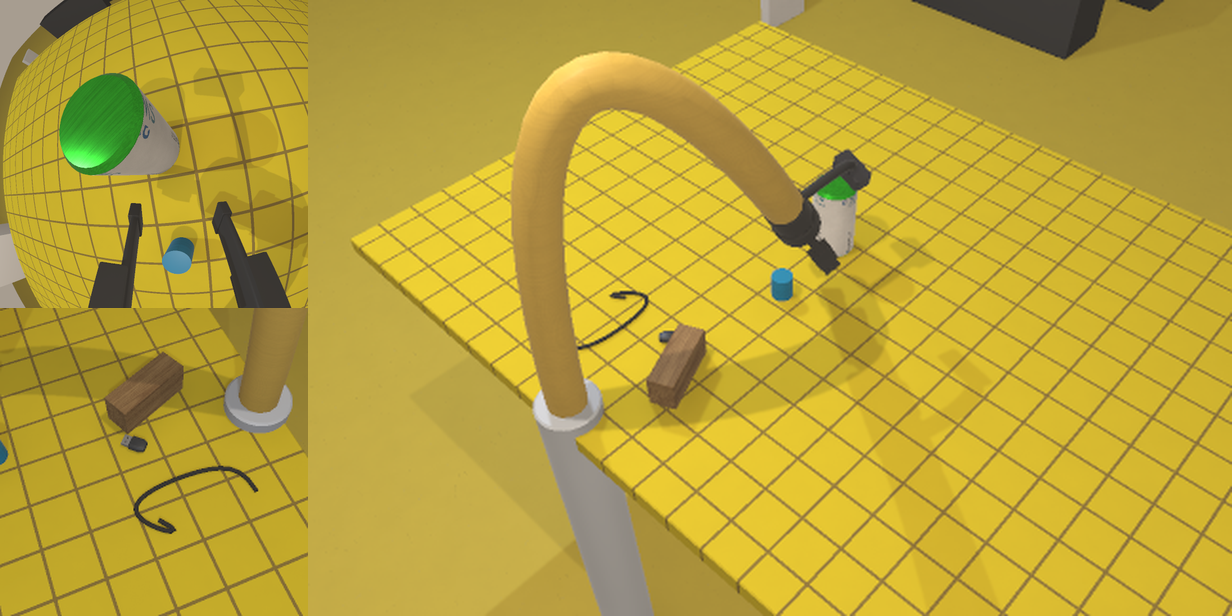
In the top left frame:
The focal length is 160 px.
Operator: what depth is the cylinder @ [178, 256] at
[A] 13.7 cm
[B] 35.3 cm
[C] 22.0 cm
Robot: A
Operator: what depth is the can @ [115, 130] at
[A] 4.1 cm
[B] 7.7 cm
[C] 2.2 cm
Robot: B
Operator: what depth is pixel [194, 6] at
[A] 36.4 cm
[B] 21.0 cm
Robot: B
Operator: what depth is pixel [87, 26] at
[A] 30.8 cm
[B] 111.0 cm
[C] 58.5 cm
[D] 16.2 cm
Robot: A
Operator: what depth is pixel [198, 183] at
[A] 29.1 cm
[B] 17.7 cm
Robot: B
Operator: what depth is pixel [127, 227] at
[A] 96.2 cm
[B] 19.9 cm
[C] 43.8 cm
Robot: B
